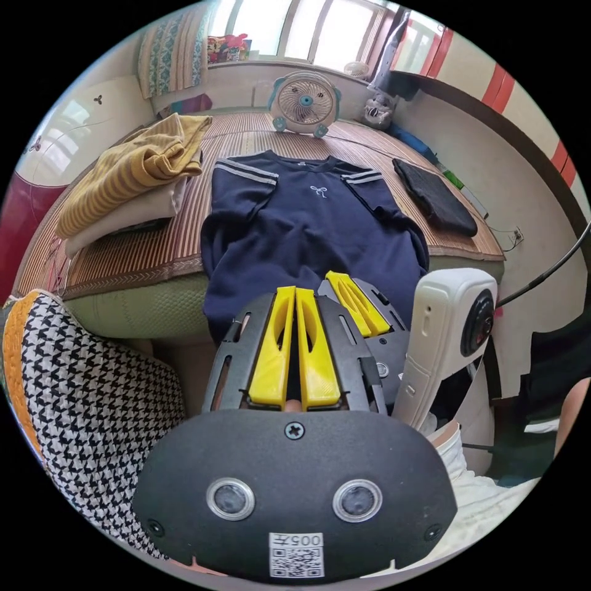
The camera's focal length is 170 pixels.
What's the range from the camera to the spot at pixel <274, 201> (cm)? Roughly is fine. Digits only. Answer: 34
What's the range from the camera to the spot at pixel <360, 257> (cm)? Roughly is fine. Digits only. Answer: 32
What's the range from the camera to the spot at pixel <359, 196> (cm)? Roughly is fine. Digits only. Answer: 40
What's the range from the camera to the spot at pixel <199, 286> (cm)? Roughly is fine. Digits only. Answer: 26
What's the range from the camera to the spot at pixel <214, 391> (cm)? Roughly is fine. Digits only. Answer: 6
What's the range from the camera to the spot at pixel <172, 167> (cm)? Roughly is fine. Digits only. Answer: 18
